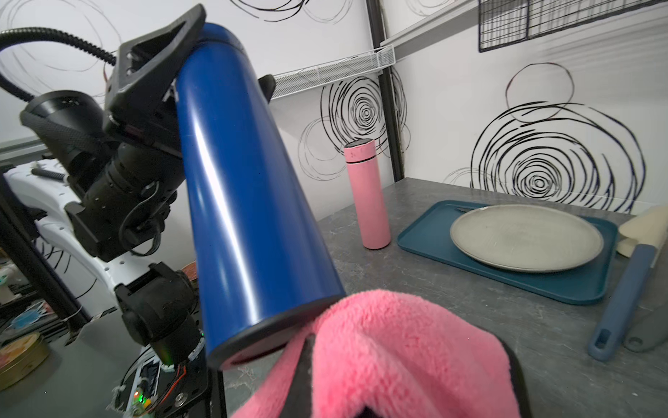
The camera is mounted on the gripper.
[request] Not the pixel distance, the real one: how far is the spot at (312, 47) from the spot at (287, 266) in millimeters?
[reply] 772 mm
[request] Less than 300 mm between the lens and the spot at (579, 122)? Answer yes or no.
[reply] no
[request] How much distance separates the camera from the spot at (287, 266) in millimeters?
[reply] 99 mm
